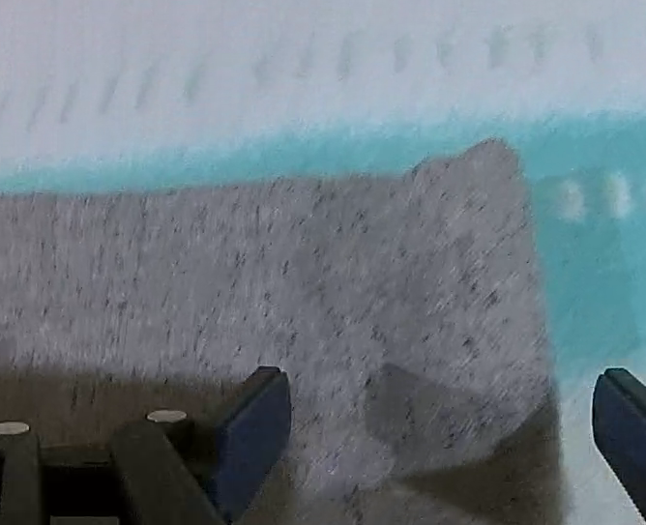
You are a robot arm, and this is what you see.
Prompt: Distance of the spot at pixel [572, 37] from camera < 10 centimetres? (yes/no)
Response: No.

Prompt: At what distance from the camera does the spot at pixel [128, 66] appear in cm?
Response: 32.4 centimetres.

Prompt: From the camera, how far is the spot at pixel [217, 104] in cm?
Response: 30.0 centimetres.

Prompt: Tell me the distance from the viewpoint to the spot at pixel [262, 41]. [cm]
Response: 31.5 centimetres.

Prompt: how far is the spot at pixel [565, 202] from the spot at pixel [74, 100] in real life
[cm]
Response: 22.1 centimetres.

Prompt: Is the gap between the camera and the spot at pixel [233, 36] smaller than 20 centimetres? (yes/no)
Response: No.

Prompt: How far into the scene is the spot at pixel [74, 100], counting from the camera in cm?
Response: 32.0 centimetres.

